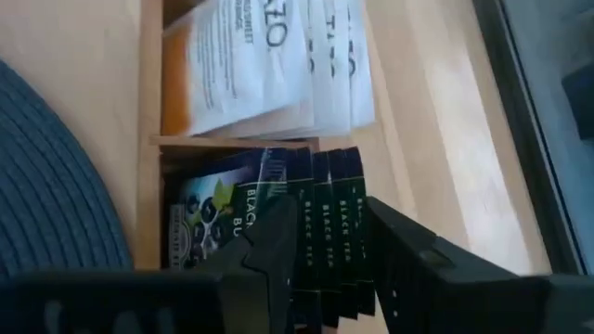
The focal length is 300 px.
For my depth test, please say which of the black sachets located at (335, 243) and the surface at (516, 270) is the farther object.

Between the black sachets located at (335, 243) and the surface at (516, 270), the more distant from the lens is the surface at (516, 270).

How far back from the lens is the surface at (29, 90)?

The surface at (29, 90) has a depth from the camera of 14.1 cm.

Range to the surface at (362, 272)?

From where the picture was taken, the surface at (362, 272) is about 11.2 cm away.

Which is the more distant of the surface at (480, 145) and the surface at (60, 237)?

Of the surface at (480, 145) and the surface at (60, 237), the camera is farther from the surface at (480, 145).

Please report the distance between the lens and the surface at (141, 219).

Seen from the camera, the surface at (141, 219) lies at a depth of 11.9 cm.

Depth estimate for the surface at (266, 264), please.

From where the picture was taken, the surface at (266, 264) is about 6.4 cm away.

